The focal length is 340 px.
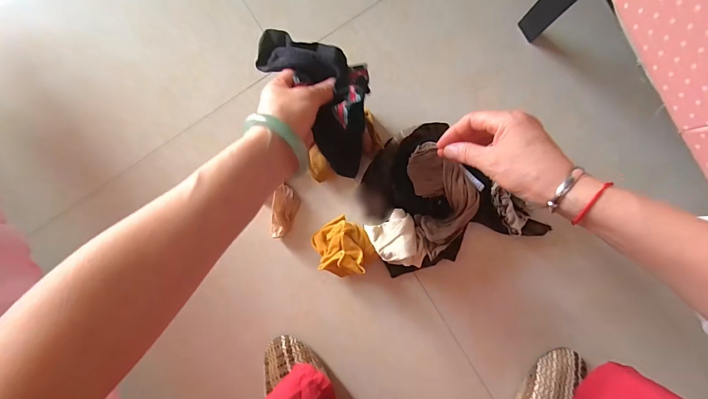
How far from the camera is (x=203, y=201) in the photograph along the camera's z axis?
236mm

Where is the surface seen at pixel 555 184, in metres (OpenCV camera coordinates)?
(0.163, -0.012, 0.276)

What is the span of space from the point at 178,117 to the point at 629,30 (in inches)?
20.74

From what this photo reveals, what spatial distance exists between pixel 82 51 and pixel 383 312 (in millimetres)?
563

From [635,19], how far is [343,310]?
44.0 cm

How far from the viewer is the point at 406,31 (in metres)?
0.463

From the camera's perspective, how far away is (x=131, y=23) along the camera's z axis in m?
0.482

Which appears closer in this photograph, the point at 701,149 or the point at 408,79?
the point at 701,149

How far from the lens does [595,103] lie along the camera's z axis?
0.438m

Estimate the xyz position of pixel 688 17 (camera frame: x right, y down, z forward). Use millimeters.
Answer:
(251, -137, 255)

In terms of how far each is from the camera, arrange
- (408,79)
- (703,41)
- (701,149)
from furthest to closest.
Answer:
(408,79) → (701,149) → (703,41)

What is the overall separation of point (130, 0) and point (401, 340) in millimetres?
619

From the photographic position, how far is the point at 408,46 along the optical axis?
0.467 metres

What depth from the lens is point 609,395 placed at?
0.348 meters

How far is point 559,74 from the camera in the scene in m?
0.443

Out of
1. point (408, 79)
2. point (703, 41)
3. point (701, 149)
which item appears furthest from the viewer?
point (408, 79)

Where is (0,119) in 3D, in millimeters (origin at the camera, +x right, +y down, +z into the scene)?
(-502, -114, 483)

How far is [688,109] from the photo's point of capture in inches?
11.36

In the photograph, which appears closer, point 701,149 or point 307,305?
point 701,149

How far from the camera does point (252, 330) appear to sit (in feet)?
1.657

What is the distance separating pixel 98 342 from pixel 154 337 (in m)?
0.042

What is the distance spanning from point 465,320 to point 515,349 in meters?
0.080
